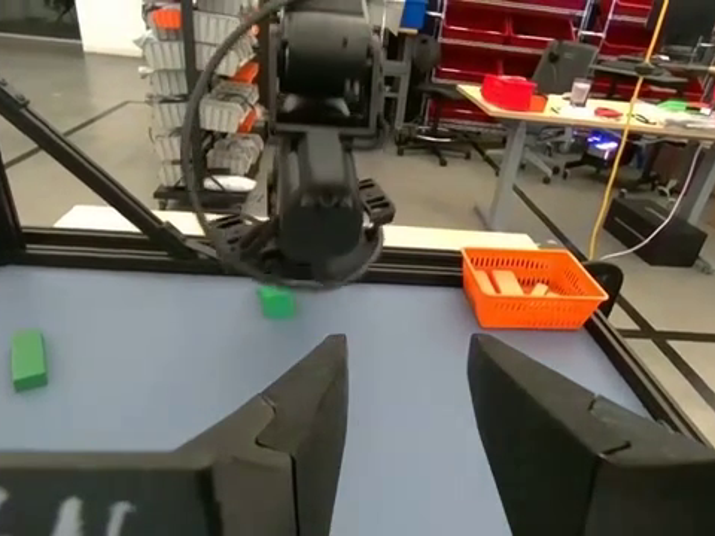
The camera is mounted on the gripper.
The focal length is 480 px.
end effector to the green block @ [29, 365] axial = 273 millimetres
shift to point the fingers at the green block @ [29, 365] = 309 millimetres to the left / 175 millimetres down
